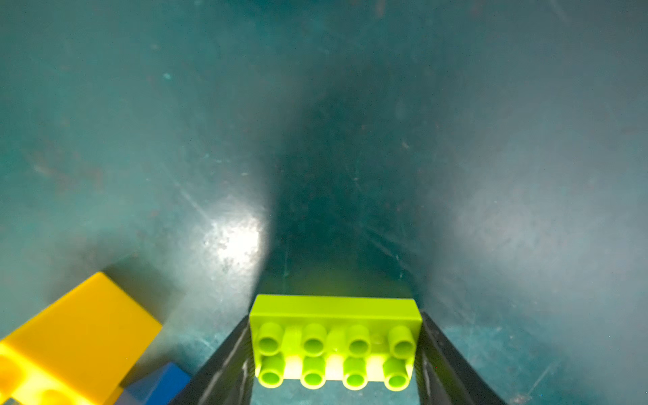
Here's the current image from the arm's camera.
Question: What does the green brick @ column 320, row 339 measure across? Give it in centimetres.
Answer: about 3.0 cm

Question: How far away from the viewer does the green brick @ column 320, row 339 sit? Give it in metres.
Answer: about 0.077 m

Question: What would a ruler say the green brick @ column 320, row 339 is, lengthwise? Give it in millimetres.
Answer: about 57 mm

